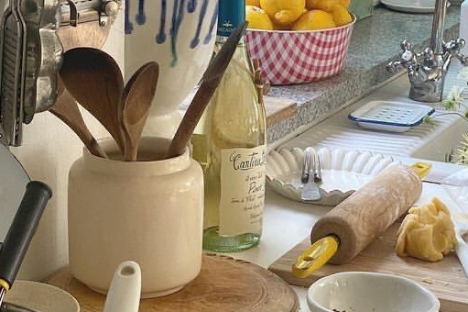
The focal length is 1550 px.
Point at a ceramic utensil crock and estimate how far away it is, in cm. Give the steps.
Pixel: (136, 217)
Endpoints: (110, 139), (148, 295)
Span in the image = √((148 − 110)² + (295 − 139)²) = 161 px
True span ≈ 16.9 cm
Distance from the camera = focal length × true span ÷ span in the image = 1550 × 16.9 ÷ 161 = 162.7 cm
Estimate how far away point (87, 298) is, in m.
1.68
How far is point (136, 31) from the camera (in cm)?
172.3
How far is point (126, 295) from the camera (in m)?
1.09
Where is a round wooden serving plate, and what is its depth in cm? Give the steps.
Pixel: (200, 306)
Endpoints: (48, 283), (299, 303)
Span in the image = √((299 − 48)² + (303 − 283)²) = 252 px
True span ≈ 26.9 cm
Distance from the camera = focal length × true span ÷ span in the image = 1550 × 26.9 ÷ 252 = 165.5 cm
